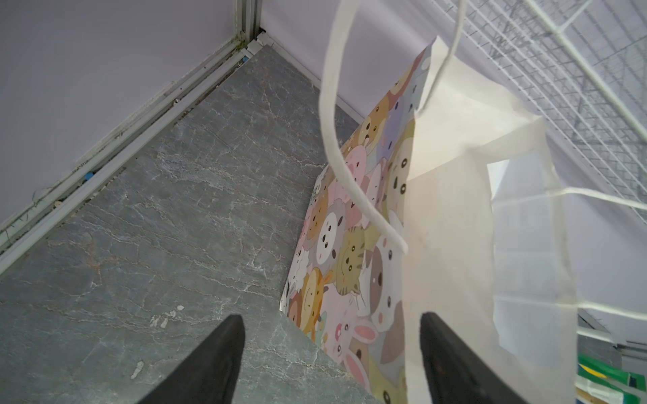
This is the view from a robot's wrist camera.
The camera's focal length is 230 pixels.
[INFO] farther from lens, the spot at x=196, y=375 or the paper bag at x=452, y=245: The paper bag at x=452, y=245
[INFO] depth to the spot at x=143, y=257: 28.9 centimeters
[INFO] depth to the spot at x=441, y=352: 7.7 centimeters
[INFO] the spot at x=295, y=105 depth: 42.1 centimeters
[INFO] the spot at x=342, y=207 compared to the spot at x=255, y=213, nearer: The spot at x=342, y=207
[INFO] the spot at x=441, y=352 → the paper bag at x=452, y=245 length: 18.5 centimeters
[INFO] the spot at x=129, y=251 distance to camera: 28.5 centimeters
